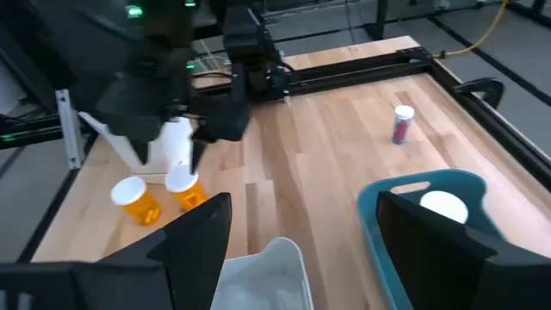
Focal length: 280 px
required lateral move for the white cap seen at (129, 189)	Left
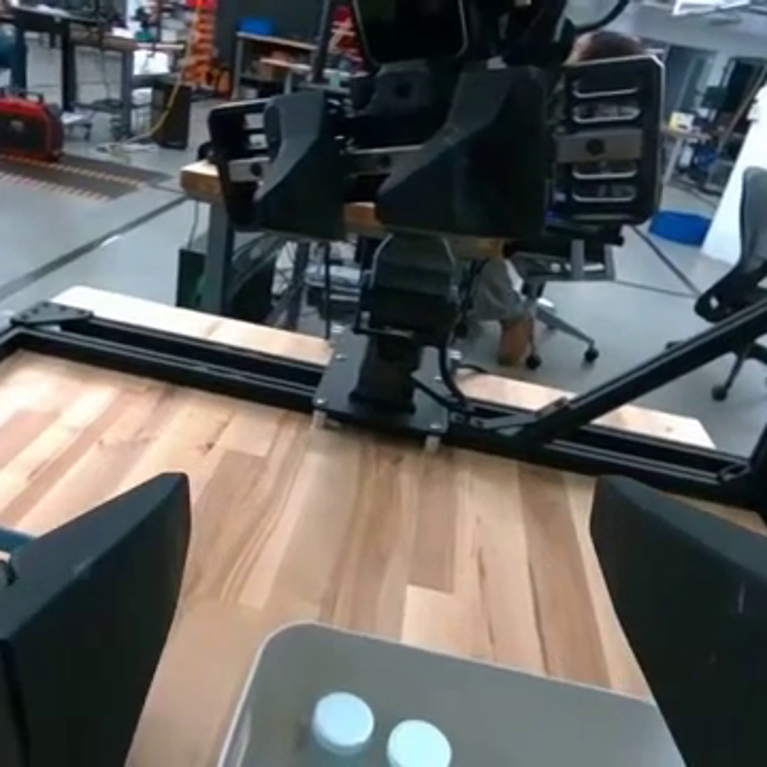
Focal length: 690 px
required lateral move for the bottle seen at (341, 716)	Left
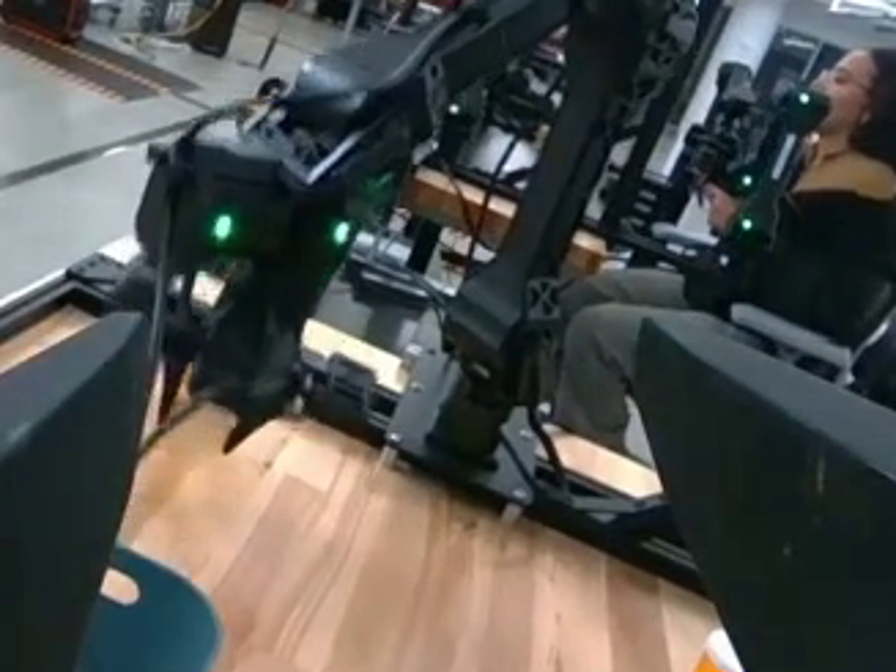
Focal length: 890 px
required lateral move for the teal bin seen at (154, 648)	Left
